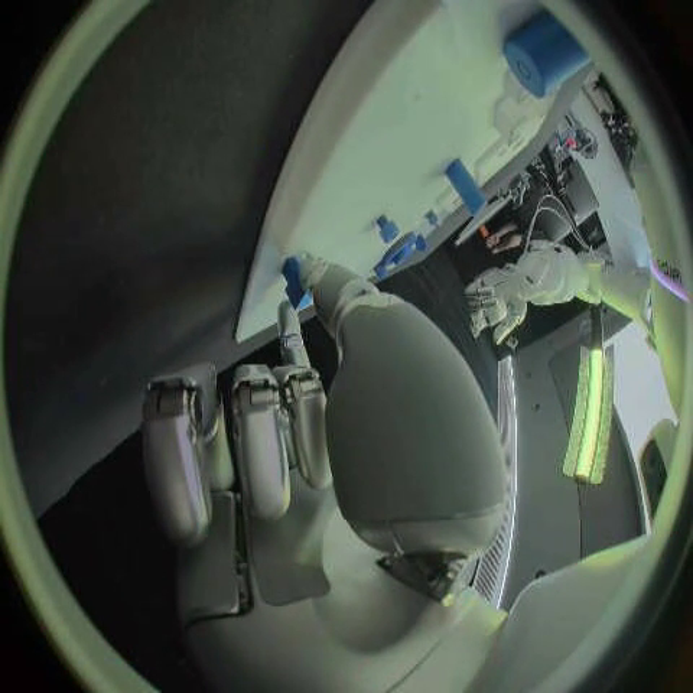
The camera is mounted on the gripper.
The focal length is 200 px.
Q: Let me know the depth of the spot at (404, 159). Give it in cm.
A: ~7.9 centimeters.
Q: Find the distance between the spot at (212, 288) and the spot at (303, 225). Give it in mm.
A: ~62 millimeters.
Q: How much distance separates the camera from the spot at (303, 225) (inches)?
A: ~3.3 inches.
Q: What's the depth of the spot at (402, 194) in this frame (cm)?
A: ~11.5 centimeters.
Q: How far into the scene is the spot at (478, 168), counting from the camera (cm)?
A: ~16.4 centimeters.
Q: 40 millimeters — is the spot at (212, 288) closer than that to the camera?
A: No.
